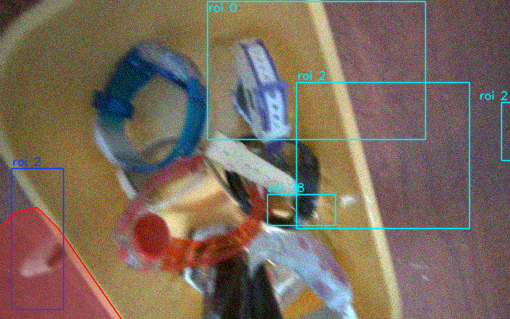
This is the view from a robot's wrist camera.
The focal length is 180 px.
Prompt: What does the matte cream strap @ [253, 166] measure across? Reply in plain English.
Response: It's about 1.4 centimetres across.

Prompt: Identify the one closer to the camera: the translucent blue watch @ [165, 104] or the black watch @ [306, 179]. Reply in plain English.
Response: The black watch is closer to the camera.

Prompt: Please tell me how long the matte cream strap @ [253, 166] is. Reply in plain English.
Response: 6.2 centimetres or so.

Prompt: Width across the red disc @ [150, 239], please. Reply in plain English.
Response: It's about 2.4 centimetres across.

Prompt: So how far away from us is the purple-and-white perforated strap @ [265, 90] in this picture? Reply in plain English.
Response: Roughly 9.8 centimetres.

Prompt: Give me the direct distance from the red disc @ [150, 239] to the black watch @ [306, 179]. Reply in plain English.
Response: approx 10.8 centimetres

